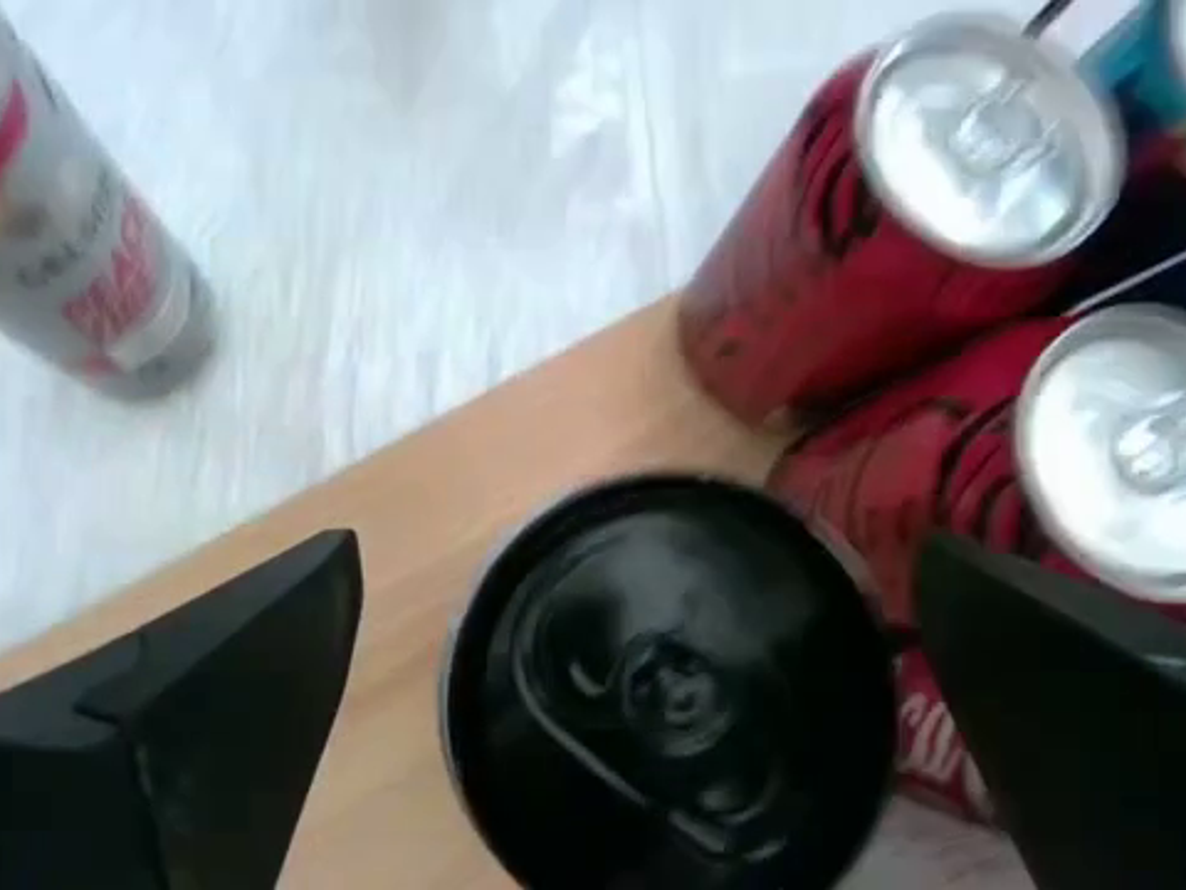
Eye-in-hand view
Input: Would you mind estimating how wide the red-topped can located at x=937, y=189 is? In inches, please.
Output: Roughly 2.4 in.
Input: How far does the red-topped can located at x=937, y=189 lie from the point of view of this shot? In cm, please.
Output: Roughly 15.3 cm.
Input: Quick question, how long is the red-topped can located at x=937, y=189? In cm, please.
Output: Roughly 12.3 cm.
